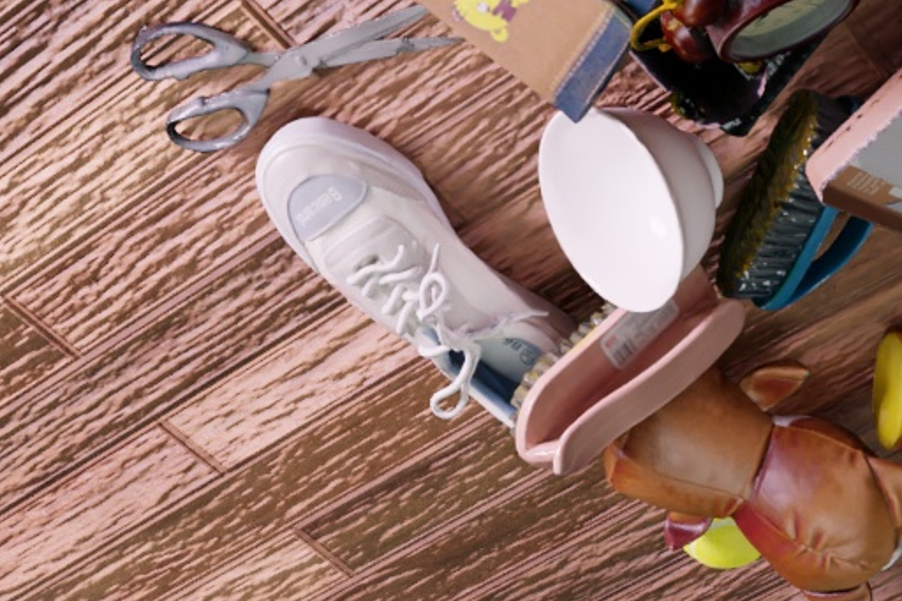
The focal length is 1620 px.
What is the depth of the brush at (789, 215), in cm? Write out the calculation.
Edge pixels: (853, 97), (764, 310)
Physical size across the line of sight ≈ 13.0 cm
Apparent size = √((853 - 764)² + (310 - 97)²) = 231 px
Distance = focal length × physical size / apparent size = 1620 × 13.0 / 231 = 91.2 cm
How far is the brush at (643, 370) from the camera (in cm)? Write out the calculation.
Edge pixels: (521, 459), (714, 291)
Physical size across the line of sight ≈ 14.2 cm
Apparent size = √((714 - 521)² + (459 - 291)²) = 256 px
Distance = focal length × physical size / apparent size = 1620 × 14.2 / 256 = 89.9 cm
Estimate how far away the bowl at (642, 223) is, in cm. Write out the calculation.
Edge pixels: (630, 109), (630, 311)
Physical size across the line of sight ≈ 11.0 cm
Apparent size = 311 - 109 = 202 px
Distance = focal length × physical size / apparent size = 1620 × 11.0 / 202 = 88.2 cm
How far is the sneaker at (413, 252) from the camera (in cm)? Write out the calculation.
Edge pixels: (269, 140), (518, 385)
Physical size across the line of sight ≈ 19.7 cm
Apparent size = √((518 - 269)² + (385 - 140)²) = 349 px
Distance = focal length × physical size / apparent size = 1620 × 19.7 / 349 = 91.4 cm
